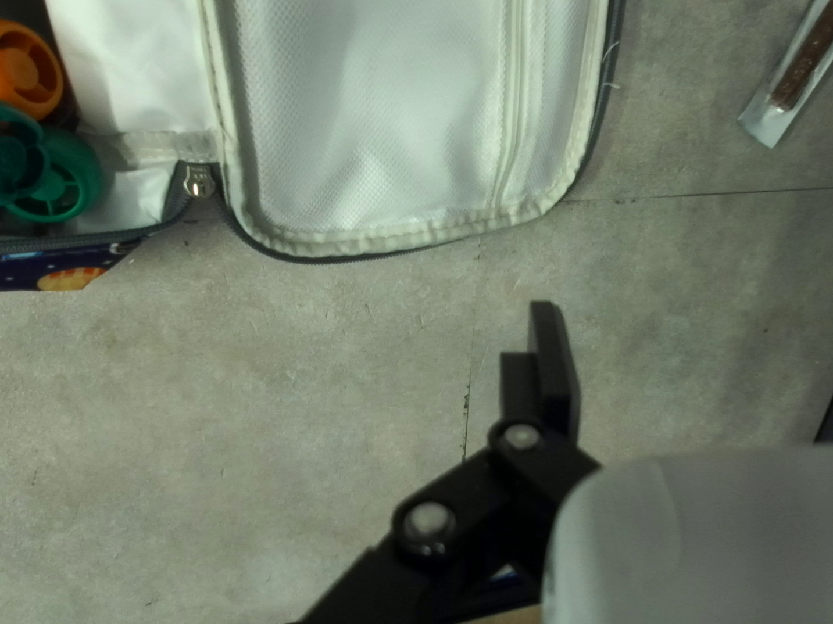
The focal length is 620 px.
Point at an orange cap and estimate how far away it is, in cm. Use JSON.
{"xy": [2, 63], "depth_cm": 18.9}
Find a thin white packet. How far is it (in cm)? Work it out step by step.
Location: (766, 119)
Edges: (788, 49), (824, 73)
Size in the image = sqrt((824 - 788)**2 + (73 - 49)**2) = 43 px
Physical size ~ 2.4 cm
Depth = focal length * physical size / size in the image = 620 * 2.4 / 43 = 34.6 cm
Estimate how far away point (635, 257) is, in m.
0.37
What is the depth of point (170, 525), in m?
0.37
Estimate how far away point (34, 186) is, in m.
0.19
